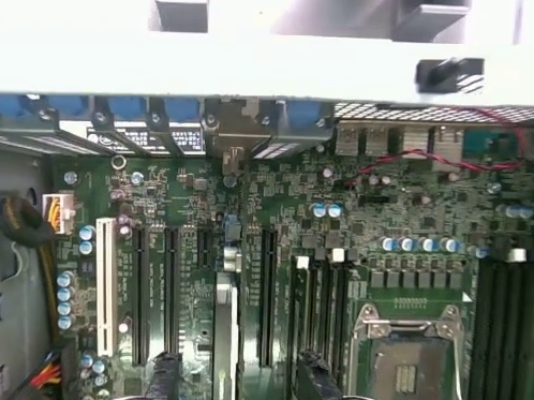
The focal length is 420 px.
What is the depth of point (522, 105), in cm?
11.7
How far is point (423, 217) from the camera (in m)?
0.27
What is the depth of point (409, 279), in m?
0.27
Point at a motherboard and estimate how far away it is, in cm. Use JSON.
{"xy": [238, 264], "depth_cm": 20.0}
